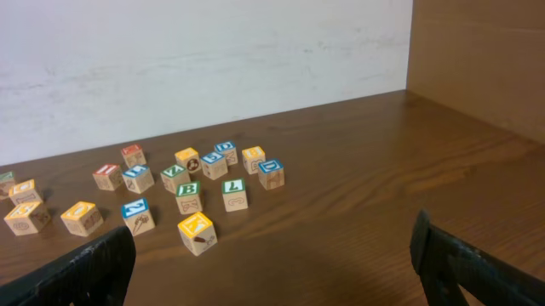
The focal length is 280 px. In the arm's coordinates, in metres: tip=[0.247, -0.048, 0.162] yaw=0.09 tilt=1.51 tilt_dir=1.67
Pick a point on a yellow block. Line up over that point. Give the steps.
Yellow block: at (197, 222)
Going straight down, the gripper lands: below the picture
Gap right in the picture ≈ -0.097 m
Gap up in the picture ≈ 0.169 m
Picture right, in the arm's axes = (cos(yaw), sin(yaw)) = (cos(0.09), sin(0.09)) = (0.996, 0.090)
Picture up, in the arm's axes = (-sin(yaw), cos(yaw)) = (-0.090, 0.996)
Move = gap right · picture right + gap up · picture up = -0.097 · (0.996, 0.090) + 0.169 · (-0.090, 0.996) = (-0.112, 0.160) m
New position = tip + move = (0.247, -0.048) + (-0.112, 0.160) = (0.135, 0.112) m
Length of the move = √((-0.112)² + 0.160²) = 0.195 m
Lined up before the move (within 0.02 m)? 0.195 ≥ 0.02, so no
